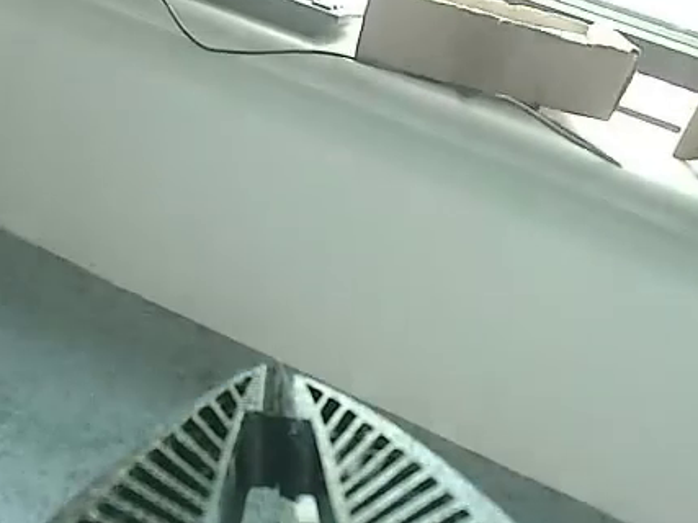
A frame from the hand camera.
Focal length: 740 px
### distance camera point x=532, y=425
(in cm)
57 centimeters

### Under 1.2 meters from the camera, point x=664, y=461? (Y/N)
Y

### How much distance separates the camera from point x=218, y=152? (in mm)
576 millimeters

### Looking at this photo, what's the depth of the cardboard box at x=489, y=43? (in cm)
46 centimeters

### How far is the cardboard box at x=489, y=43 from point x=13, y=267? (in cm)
42 centimeters

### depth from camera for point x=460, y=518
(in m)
0.09 meters

